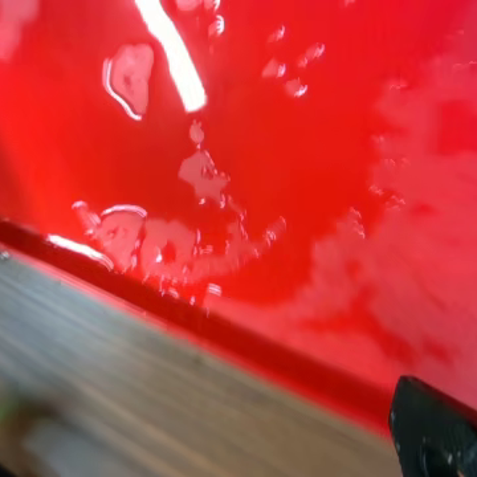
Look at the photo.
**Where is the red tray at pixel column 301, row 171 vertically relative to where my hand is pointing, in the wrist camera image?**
1.5 cm up

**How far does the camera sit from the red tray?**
around 20.4 cm

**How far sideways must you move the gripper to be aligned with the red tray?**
5.5 cm right

